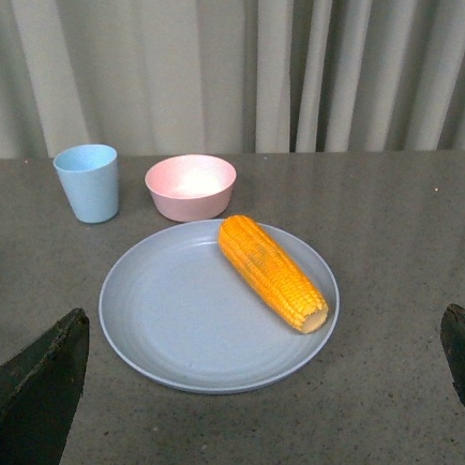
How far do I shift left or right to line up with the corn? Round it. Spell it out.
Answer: Right three centimetres
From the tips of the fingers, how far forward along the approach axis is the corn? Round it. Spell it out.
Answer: Twenty-five centimetres
